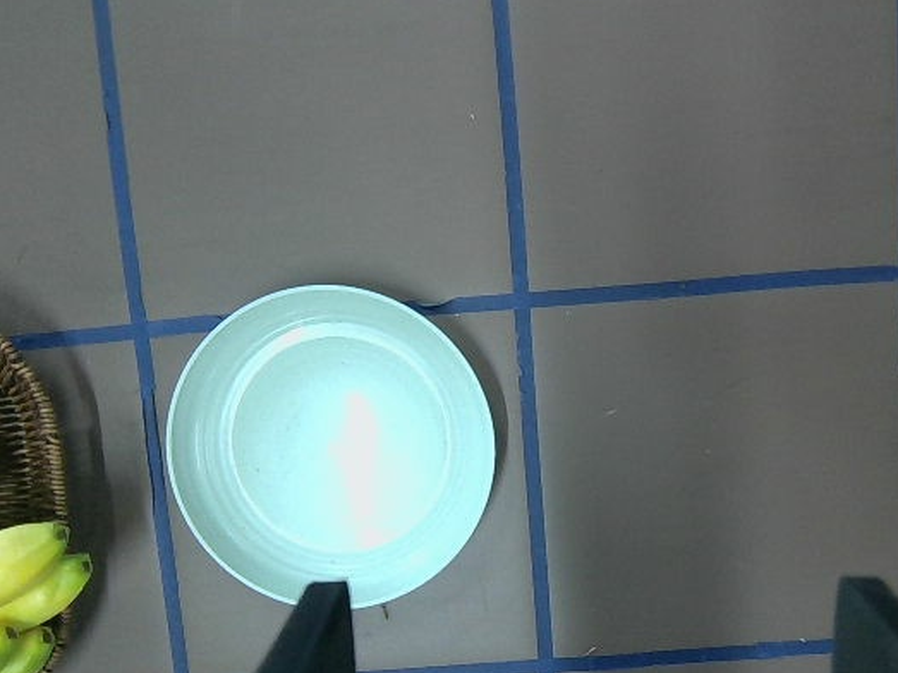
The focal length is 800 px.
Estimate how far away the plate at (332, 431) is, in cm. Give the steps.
Physical span ≈ 19.6 cm
Edge pixels: (167, 446), (493, 446)
Span in pixels = 493 - 167 = 326 px
Depth = focal length * physical span / span in pixels = 800 * 19.6 / 326 = 48.1 cm
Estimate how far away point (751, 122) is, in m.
0.48
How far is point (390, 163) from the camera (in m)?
0.49
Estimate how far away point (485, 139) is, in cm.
48.4
